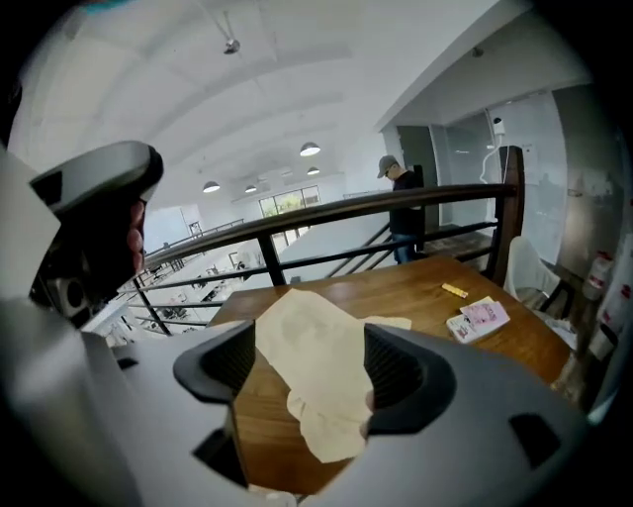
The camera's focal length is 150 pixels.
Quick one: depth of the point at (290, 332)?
14.5 inches

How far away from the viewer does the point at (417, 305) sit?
13.6 inches

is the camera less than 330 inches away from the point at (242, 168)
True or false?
True

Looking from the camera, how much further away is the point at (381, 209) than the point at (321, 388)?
13.4 inches

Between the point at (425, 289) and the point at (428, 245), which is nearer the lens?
The point at (425, 289)

